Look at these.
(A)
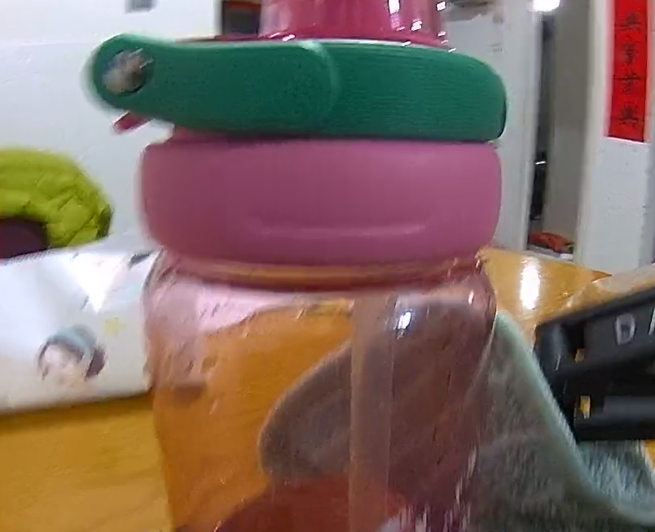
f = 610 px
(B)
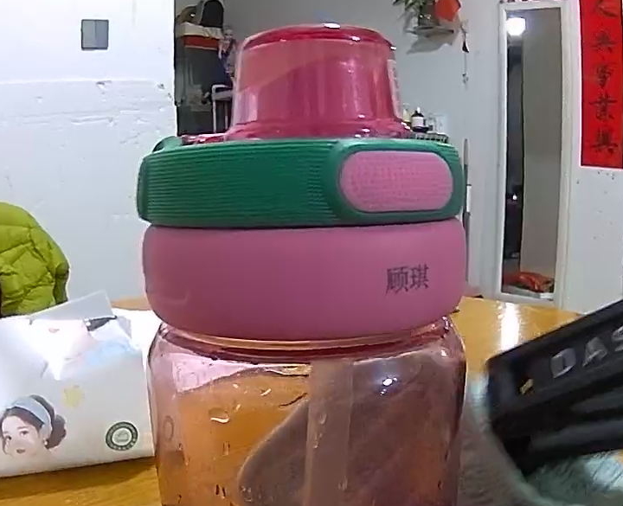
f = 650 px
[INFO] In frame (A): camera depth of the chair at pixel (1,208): 4.1 feet
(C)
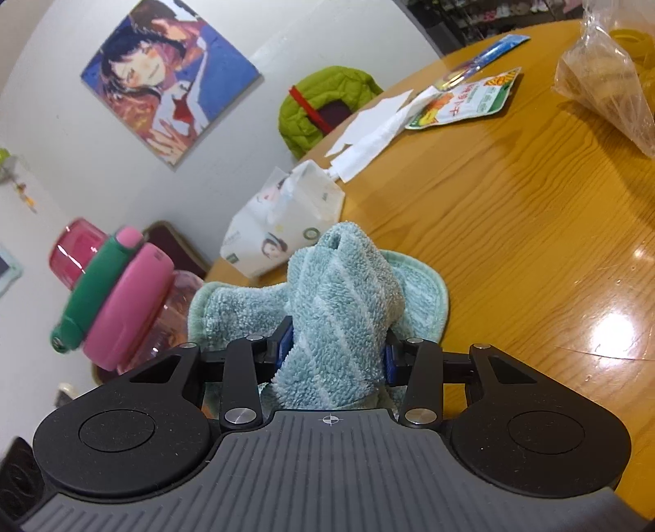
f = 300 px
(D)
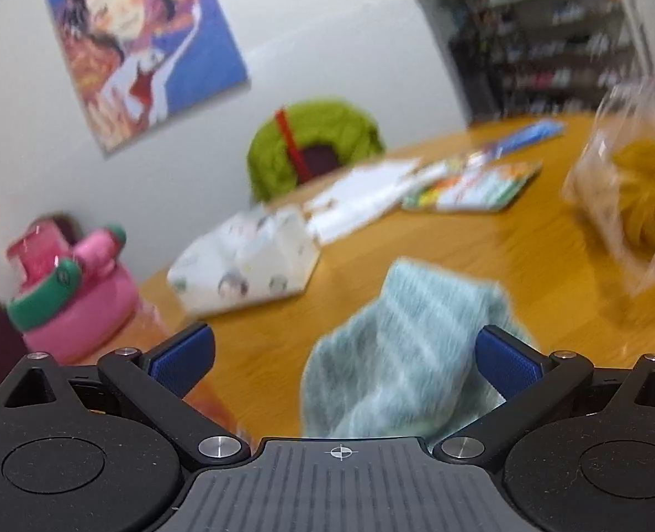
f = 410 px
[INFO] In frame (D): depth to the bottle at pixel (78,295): 0.5 feet
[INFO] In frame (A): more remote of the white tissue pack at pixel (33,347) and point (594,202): point (594,202)
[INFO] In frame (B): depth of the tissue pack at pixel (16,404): 1.0 feet
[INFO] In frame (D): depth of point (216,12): 4.6 feet
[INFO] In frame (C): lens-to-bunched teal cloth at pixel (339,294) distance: 0.4 feet
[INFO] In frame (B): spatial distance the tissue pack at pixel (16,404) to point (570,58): 8.9 feet
